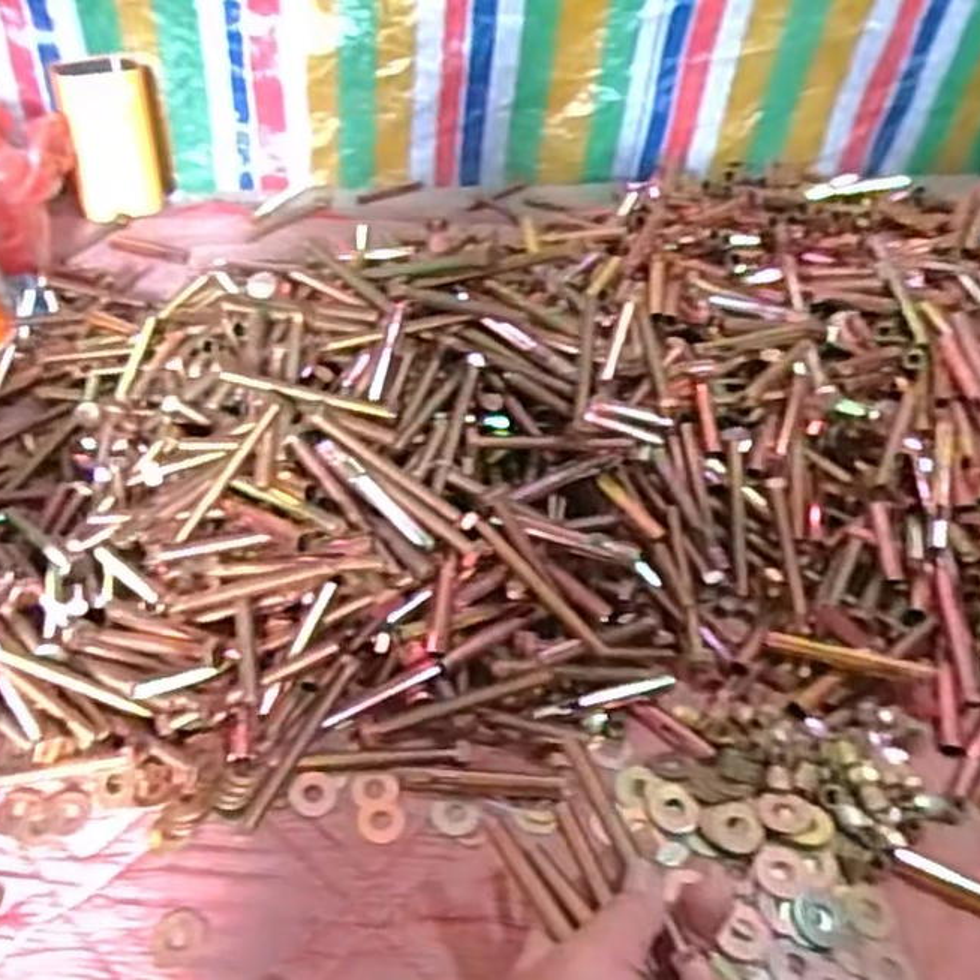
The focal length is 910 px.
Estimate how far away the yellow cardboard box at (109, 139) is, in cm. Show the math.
Edge pixels: (98, 56), (127, 219)
Actual size: about 17.1 cm
Size in the image = sqrt((127 - 98)^2 + (219 - 56)^2) = 166 px
Depth = focal length * actual size / size in the image = 910 * 17.1 / 166 = 93.7 cm
